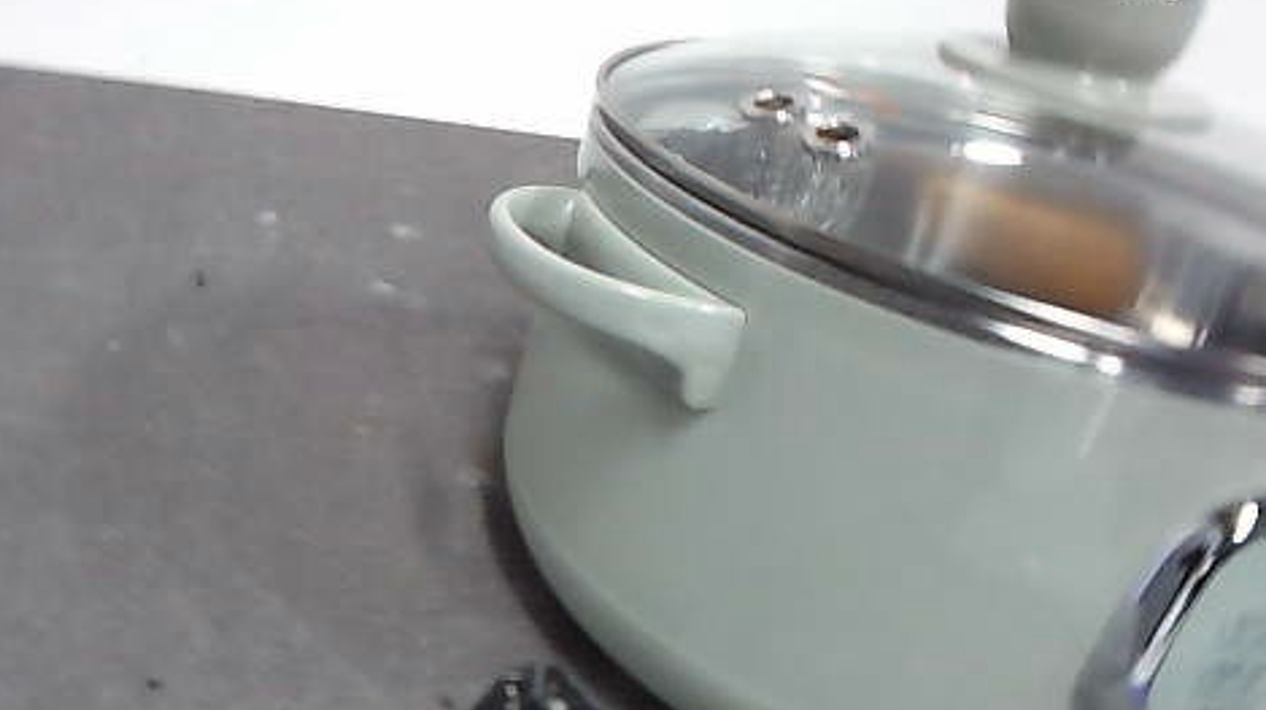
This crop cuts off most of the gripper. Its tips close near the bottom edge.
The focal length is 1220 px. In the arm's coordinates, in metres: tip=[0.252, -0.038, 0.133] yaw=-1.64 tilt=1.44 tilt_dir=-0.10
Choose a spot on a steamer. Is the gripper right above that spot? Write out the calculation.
Steamer: at (919, 541)
Spot straight below the gripper: below the image
Gap right in the image ≈ 0.084 m
Gap up in the image ≈ 0.103 m
Image right, in the arm's axes = (cos(yaw), sin(yaw)) = (cos(-1.64), sin(-1.64)) = (-0.069, -0.998)
Image up, in the arm's axes = (-sin(yaw), cos(yaw)) = (0.998, -0.069)
Move = gap right × image right + gap up × image up = 0.084 × (-0.069, -0.998) + 0.103 × (0.998, -0.069) = (0.097, -0.091) m
Target = tip + move = (0.252, -0.038) + (0.097, -0.091) = (0.349, -0.129) m
Length of the move = √(0.097² + (-0.091)²) = 0.133 m
Lined up (within 0.02 m)? 0.133 ≥ 0.02, so no
